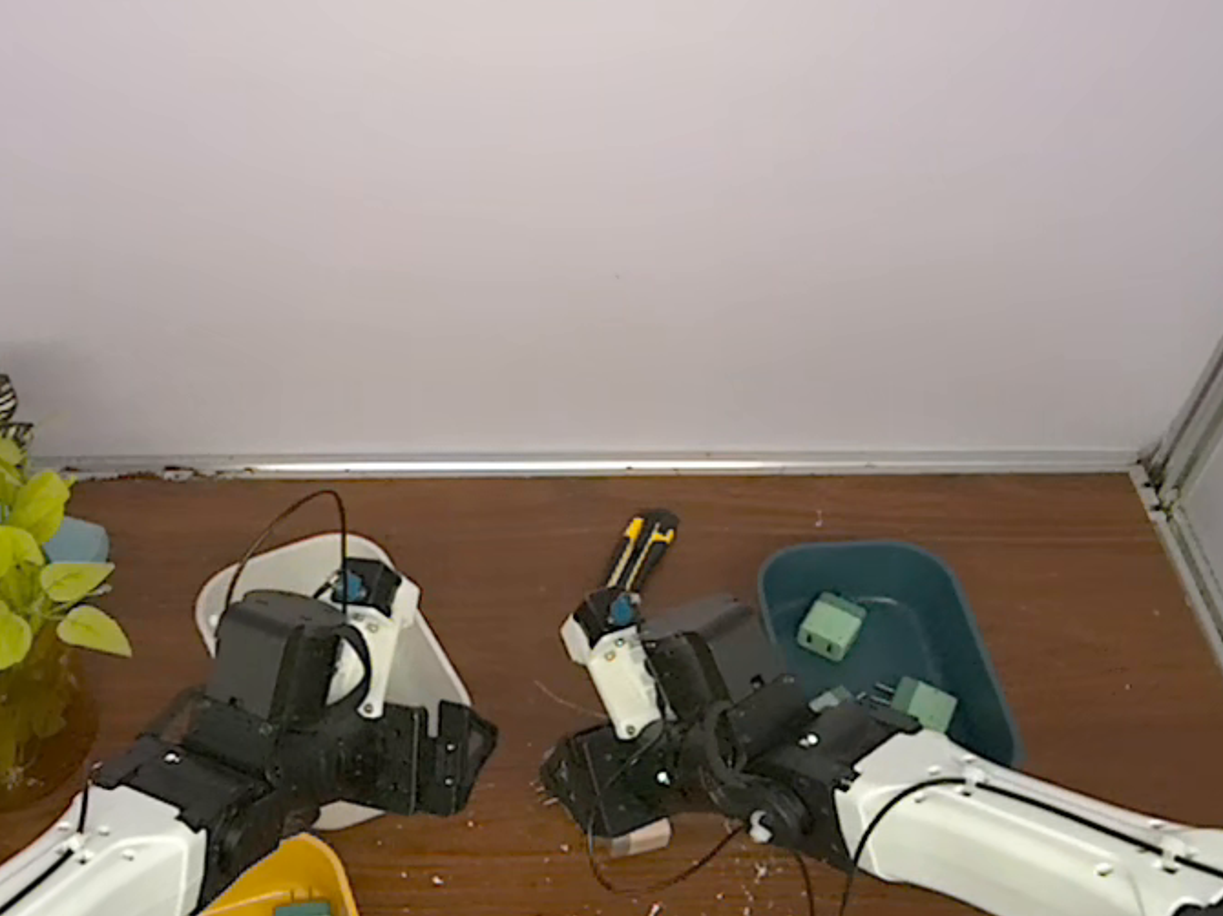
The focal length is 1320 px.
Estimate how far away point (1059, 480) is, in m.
1.24
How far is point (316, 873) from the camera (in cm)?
91.3
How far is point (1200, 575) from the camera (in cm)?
121.1
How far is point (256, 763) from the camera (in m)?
0.68
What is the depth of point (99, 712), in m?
1.07
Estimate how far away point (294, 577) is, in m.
1.09
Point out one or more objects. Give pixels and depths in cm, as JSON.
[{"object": "green plug in box", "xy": [833, 623], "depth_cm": 108.7}]
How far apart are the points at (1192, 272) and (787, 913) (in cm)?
63.3
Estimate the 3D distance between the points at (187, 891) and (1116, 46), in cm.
90.2
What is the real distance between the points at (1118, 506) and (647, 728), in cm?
66.2
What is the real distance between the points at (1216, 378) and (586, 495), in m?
0.55
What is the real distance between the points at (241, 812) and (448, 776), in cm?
16.9
